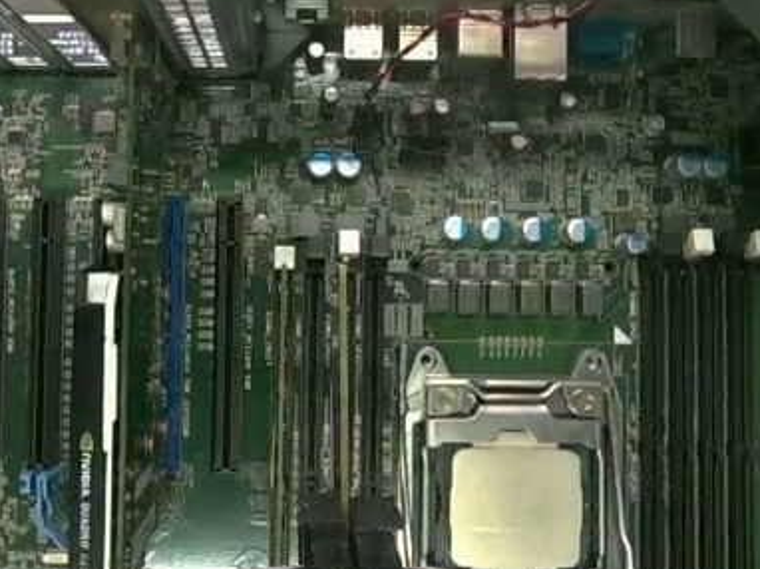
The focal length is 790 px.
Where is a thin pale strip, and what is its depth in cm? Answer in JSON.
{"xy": [343, 379], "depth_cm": 26.3}
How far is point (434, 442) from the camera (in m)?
0.260
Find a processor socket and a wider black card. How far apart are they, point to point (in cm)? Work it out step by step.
Processor socket: at (516, 504), depth ≈ 25.8 cm
Wider black card: at (92, 434), depth ≈ 19.7 cm
Difference in the image plane ≈ 12.9 cm
Depth difference = 25.8 - 19.7 = 6.1 cm
Total distance = √(difference in the image plane² + depth difference²) = √(12.9² + 6.1²) = 14.3 cm
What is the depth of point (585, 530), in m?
0.259
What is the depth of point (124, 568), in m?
0.200
